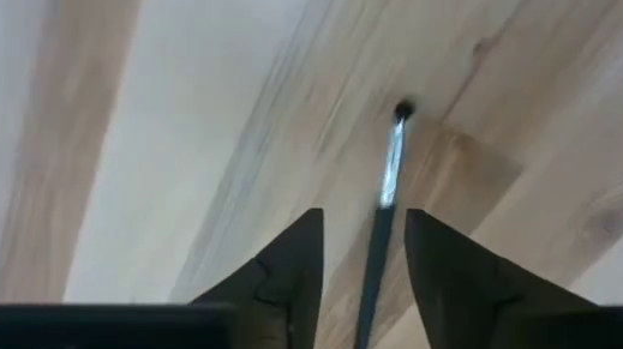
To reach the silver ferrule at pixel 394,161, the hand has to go right.
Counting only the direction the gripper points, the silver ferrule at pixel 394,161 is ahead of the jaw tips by 24 millimeters.
